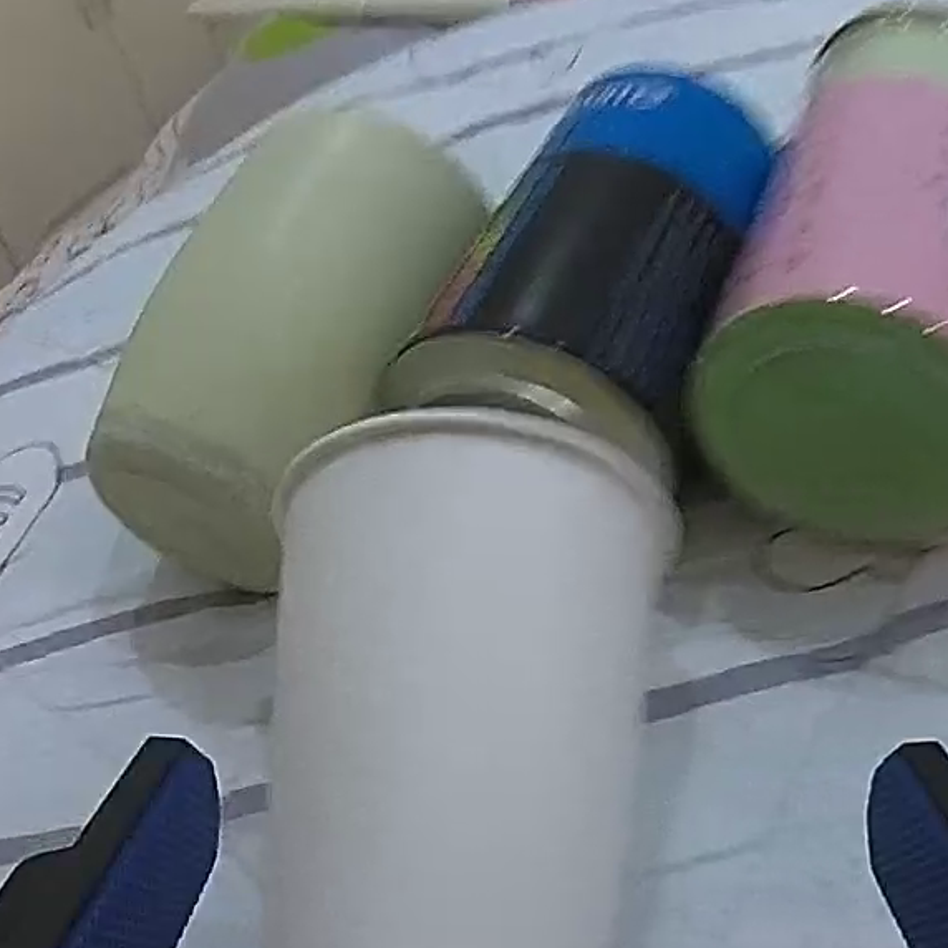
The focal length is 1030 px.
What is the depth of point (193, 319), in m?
0.216
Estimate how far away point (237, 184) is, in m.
0.243
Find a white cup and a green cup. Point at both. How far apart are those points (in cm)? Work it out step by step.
White cup: at (469, 562), depth ≈ 15.3 cm
Green cup: at (267, 332), depth ≈ 21.3 cm
Gap across the image ≈ 6.6 cm
Depth gap = 21.3 − 15.3 = 6.0 cm
Total distance = √(gap across the image² + depth gap²) = √(6.6² + 6.0²) = 8.9 cm
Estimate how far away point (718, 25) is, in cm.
38.8
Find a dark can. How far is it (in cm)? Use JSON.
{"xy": [579, 309], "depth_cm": 19.6}
